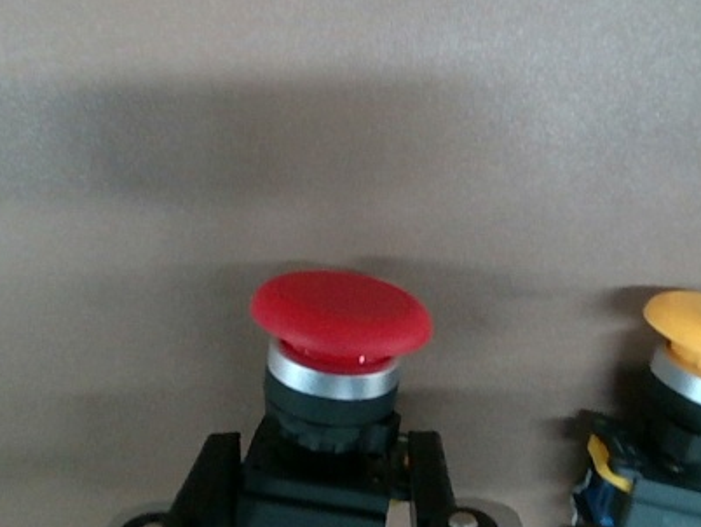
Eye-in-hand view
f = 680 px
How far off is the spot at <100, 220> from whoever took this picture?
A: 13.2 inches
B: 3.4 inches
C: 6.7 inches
C

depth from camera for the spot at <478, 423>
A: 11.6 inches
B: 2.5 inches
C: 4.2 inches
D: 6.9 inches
D

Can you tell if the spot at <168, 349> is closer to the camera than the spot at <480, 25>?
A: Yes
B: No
B

